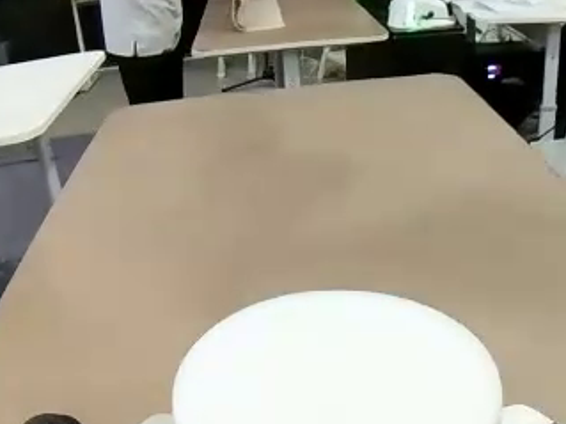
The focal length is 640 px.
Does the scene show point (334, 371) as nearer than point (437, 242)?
Yes

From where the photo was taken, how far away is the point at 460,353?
0.102 metres

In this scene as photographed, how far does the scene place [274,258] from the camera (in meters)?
0.593

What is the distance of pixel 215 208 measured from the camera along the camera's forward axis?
2.277 feet

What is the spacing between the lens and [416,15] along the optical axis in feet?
6.508

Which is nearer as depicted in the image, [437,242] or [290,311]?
[290,311]

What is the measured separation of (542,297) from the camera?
1.619ft

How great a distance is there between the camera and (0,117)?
43.87 inches

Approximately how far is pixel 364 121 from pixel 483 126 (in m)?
0.166

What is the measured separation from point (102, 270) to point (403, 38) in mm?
1591

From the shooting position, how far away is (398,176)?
721 millimetres

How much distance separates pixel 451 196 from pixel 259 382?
0.596 m

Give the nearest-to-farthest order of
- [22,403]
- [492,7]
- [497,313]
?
[22,403], [497,313], [492,7]

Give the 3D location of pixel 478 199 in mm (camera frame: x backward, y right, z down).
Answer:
(-656, 205, -12)

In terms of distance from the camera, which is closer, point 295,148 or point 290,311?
point 290,311

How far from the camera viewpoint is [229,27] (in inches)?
84.39

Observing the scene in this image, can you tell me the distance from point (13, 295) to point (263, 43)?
144.3cm

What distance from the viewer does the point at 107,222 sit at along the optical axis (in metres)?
0.694

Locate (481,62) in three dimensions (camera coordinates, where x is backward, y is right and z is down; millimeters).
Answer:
(-2709, 878, -664)

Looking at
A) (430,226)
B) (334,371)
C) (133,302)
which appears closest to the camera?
(334,371)

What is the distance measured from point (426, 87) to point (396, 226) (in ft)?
1.488

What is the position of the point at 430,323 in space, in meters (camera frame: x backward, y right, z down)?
(-0.109, 0.025, 0.020)

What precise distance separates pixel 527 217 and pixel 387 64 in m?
1.568
